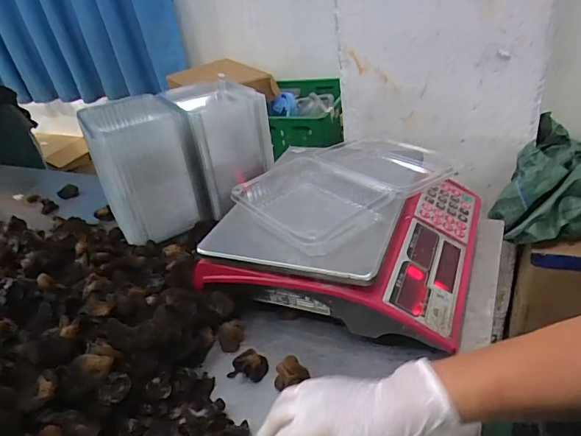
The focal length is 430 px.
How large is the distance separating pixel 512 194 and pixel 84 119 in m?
0.898

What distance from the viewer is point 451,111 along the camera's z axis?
1.056 meters

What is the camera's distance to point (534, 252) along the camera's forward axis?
1.031 metres

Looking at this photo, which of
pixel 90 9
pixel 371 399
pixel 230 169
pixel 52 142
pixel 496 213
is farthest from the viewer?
pixel 52 142

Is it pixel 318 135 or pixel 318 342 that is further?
pixel 318 135

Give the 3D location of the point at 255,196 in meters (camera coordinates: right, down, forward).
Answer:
(-0.047, -0.029, 0.574)

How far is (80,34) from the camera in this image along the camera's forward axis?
5.909 feet

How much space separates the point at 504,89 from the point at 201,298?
0.855m

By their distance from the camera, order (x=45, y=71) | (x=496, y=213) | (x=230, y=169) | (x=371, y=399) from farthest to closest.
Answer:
(x=45, y=71) → (x=496, y=213) → (x=230, y=169) → (x=371, y=399)

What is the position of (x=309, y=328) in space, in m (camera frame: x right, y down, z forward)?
(0.024, 0.137, 0.532)

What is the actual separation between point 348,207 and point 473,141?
26.79 inches

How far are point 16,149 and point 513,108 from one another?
1.359m

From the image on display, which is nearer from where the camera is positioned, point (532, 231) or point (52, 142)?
point (532, 231)

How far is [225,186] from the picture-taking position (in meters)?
0.722

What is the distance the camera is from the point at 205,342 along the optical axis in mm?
521

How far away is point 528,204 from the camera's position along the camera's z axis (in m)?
0.991

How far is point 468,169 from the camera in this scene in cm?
108.3

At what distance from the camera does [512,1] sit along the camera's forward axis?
2.909 ft

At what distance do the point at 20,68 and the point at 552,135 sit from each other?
2.200 metres

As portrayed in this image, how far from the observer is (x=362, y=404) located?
34.3 cm

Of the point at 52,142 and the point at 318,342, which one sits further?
the point at 52,142

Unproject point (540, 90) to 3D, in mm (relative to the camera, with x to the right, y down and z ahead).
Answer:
(564, -288, 970)

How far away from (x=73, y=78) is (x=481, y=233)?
6.496 feet
